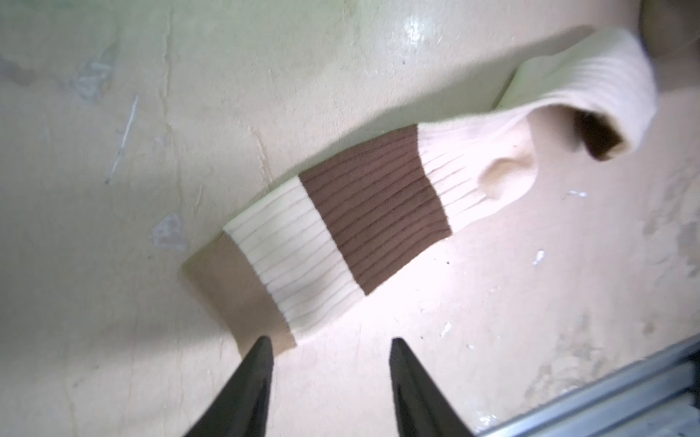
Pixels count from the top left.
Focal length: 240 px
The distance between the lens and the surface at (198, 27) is 11.1 cm.
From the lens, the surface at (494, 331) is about 16.4 cm away.
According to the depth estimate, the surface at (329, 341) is 14.0 cm from the camera.
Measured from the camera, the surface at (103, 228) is 11.1 cm away.
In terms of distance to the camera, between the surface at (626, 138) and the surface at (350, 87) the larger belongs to the surface at (626, 138).
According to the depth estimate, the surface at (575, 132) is 16.0 cm from the camera.
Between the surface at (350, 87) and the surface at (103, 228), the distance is 13.3 cm.
